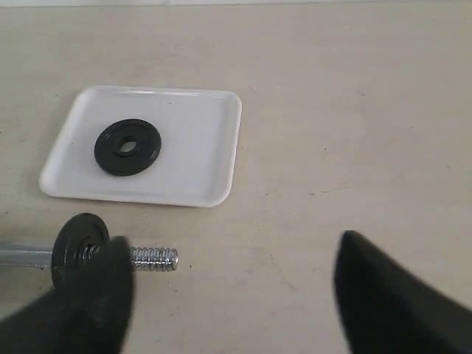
With the gripper opened to 20 cm, will the white tray fit between the fingers? Reply YES or NO. Answer: NO.
how far away is the white tray from the camera in this shot
Measure in cm. Answer: Roughly 53.5 cm.
